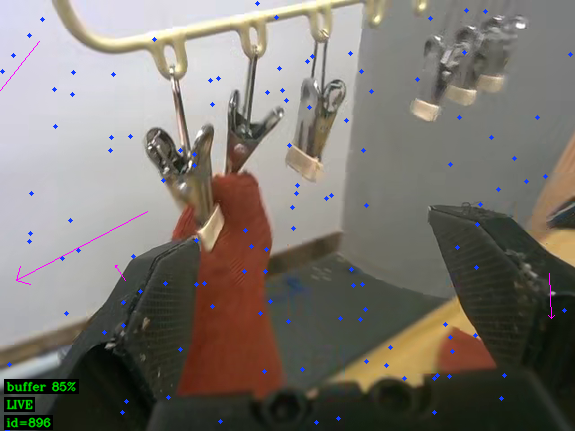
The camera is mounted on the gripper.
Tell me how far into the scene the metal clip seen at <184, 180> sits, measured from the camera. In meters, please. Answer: Roughly 0.119 m from the viewpoint.
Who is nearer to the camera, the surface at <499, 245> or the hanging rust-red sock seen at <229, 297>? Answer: Should be the surface at <499, 245>.
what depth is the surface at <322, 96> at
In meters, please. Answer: The camera is 0.154 m from the surface at <322, 96>.
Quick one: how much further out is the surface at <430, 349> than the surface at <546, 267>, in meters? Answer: by 0.246 m
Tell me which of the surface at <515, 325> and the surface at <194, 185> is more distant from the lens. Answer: The surface at <194, 185>, by depth.
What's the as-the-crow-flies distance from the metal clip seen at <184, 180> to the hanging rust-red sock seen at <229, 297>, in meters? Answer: 0.044 m
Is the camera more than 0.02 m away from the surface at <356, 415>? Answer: yes
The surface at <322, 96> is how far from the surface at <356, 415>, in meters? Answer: It's about 0.130 m.
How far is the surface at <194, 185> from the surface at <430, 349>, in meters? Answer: I'd say 0.279 m.
